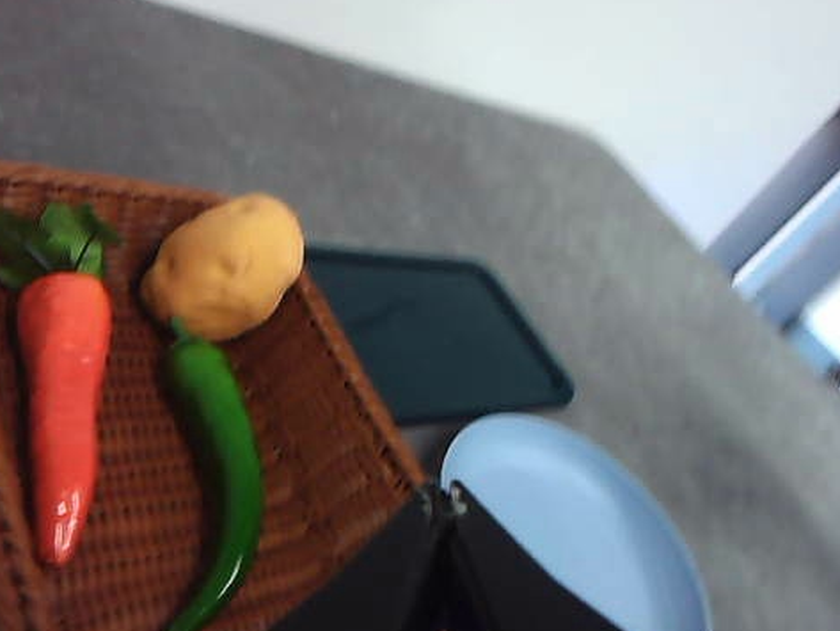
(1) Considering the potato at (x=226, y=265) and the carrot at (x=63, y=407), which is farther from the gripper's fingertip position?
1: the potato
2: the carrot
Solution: 1
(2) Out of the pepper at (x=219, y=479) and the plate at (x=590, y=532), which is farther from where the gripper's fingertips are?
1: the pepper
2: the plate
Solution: 2
